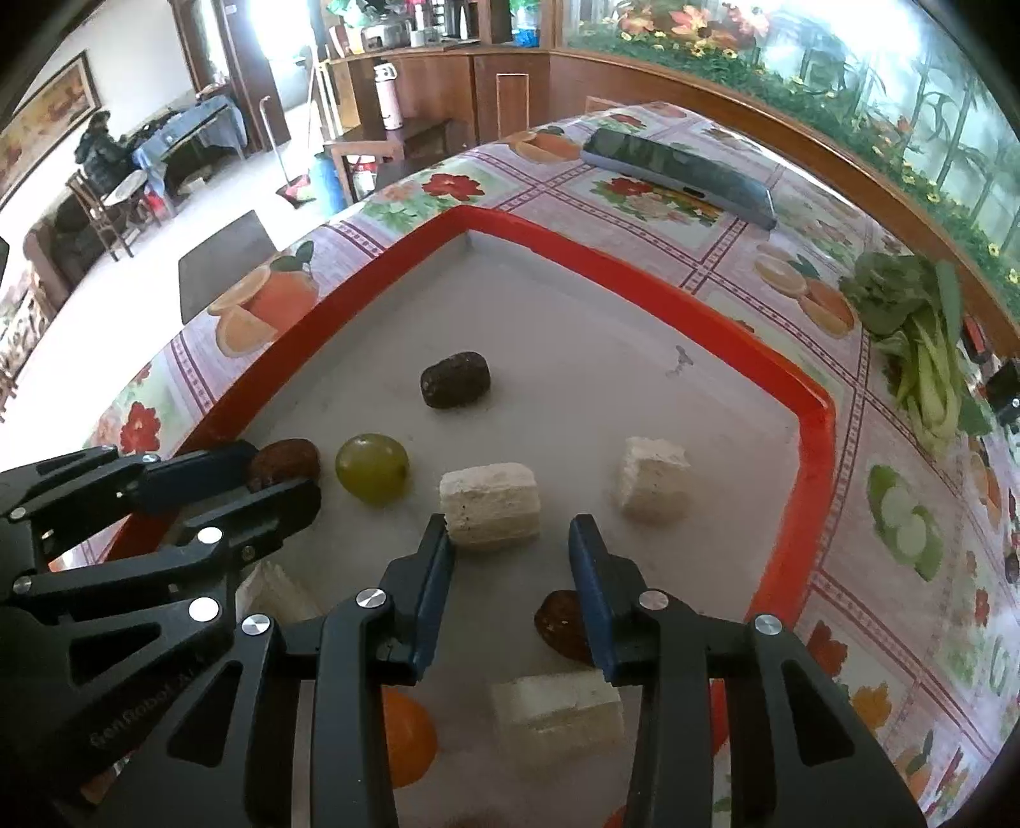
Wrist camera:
The pale beige cube-shaped chunk near (490, 507) measures 2.8 cm across.
